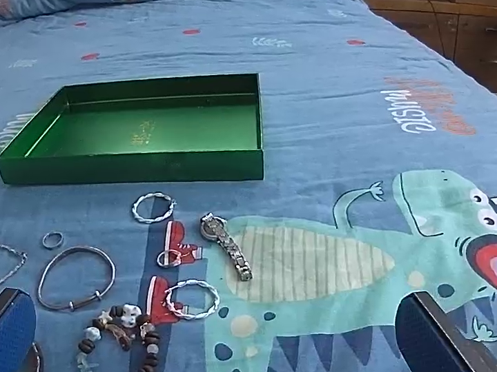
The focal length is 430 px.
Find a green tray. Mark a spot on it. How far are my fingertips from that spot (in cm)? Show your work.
Where the fingertips would meet: pixel (219, 284), depth ≈ 12.9 cm
Green tray: pixel (136, 170), depth ≈ 43.1 cm
Forward = object depth - fingertip depth = 43.1 - 12.9 = 30.2 cm
Right of the fingertips ≈ -8.3 cm
Down from the fingertips ≈ -3.4 cm
Total distance = √(forward² + right² + down²) = √(30.2² + (-8.3)² + (-3.4)²) = 31.5 cm
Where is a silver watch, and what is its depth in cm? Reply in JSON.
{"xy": [226, 244], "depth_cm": 35.5}
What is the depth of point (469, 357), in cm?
7.1
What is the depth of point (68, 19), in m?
1.336
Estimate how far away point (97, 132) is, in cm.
54.4
